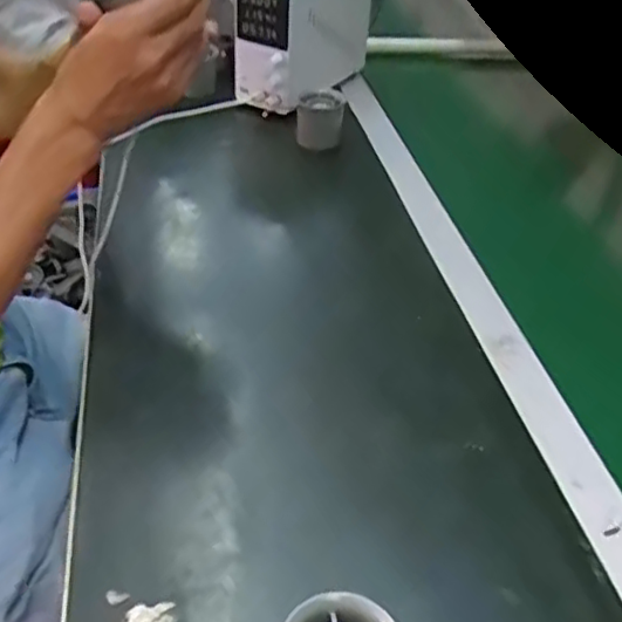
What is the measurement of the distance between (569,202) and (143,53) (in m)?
1.661

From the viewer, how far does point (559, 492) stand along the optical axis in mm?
465

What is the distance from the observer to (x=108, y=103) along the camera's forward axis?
47.7 centimetres

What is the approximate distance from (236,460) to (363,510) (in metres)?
0.093

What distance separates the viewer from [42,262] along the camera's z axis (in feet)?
4.531

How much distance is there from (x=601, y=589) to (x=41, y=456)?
50.0cm

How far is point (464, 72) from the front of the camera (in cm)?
156.9

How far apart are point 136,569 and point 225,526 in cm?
6.0

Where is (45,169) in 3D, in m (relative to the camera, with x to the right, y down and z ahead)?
(-0.173, -0.092, 0.481)

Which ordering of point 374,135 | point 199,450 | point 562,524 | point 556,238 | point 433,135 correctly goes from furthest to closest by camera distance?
point 556,238 > point 433,135 > point 374,135 > point 199,450 > point 562,524

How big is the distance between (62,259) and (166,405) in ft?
3.119

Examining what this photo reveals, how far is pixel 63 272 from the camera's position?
1382 mm

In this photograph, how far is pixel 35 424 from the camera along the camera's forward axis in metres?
0.722

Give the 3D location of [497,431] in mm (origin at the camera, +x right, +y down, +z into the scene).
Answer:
(128, 83, 505)

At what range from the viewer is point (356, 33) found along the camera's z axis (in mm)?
921

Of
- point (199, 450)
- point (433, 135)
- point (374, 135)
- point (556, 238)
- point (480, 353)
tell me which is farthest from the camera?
point (556, 238)

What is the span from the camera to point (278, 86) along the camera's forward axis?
84.2 cm

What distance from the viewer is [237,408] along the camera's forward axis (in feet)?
1.768

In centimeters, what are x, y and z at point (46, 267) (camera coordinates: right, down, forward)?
(-49.8, -8.2, 139.4)

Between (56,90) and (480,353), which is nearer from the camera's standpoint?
(56,90)

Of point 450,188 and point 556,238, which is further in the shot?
point 556,238

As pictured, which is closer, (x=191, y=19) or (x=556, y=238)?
(x=191, y=19)

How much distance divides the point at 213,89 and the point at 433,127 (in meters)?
0.805
